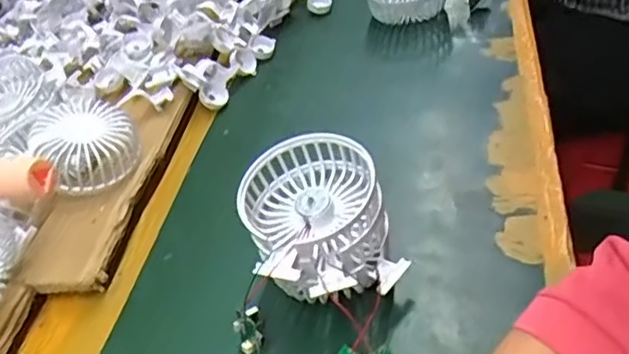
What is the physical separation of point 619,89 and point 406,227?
1.520ft

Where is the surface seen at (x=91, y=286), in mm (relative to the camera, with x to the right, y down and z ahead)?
(-161, 79, 433)

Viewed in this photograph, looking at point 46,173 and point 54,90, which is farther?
point 54,90

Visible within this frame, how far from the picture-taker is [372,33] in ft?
2.215

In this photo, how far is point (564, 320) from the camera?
0.933ft

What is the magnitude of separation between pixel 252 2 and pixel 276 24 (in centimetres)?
4.0

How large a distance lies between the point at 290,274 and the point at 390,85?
378 millimetres

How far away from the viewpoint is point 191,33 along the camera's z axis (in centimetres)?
64.3

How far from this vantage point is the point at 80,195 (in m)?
0.497

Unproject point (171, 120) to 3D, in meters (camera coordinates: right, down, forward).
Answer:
(-0.138, -0.054, 0.578)

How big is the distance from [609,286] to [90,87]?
0.510 meters

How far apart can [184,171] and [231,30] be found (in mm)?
236

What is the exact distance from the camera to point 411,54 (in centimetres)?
62.2

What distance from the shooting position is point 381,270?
387mm

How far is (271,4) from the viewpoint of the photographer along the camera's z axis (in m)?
0.710

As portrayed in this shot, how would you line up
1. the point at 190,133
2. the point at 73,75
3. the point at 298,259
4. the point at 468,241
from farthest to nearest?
the point at 73,75 > the point at 190,133 > the point at 468,241 > the point at 298,259

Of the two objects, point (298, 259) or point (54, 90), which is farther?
point (54, 90)

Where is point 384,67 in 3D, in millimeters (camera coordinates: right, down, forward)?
(77, -121, 660)

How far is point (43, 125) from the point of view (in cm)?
50.5

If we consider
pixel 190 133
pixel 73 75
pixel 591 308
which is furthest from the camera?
pixel 73 75

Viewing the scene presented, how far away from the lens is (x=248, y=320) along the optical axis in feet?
1.242

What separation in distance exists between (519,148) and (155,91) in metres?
0.339

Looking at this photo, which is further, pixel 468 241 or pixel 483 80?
pixel 483 80
